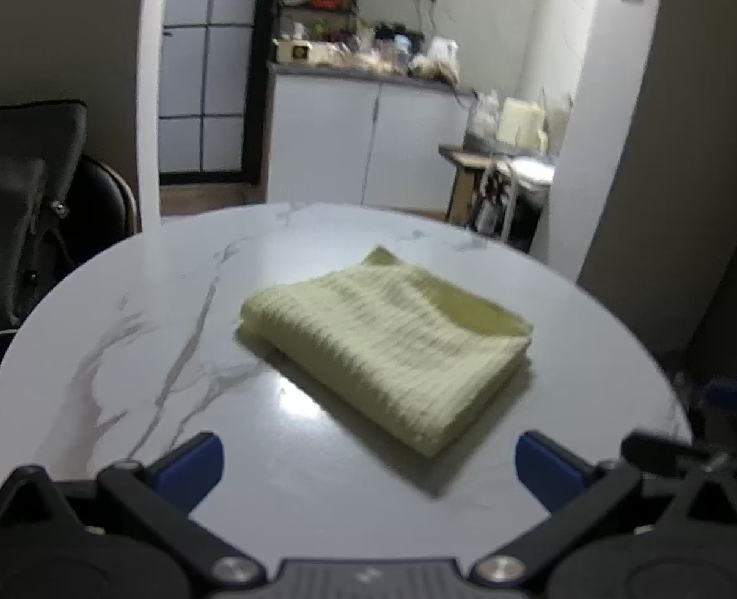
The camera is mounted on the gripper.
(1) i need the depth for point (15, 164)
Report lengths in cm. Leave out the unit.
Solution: 53.1
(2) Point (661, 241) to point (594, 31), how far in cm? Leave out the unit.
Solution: 70.9
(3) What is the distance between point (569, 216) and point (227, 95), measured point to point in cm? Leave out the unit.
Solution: 194.5
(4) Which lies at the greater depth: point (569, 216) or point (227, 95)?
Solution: point (227, 95)
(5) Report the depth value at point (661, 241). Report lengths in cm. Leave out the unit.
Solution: 126.6
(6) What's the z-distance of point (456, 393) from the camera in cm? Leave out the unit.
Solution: 29.0
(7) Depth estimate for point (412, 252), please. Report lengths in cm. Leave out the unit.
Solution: 53.8
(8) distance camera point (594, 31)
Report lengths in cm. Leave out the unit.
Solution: 103.9
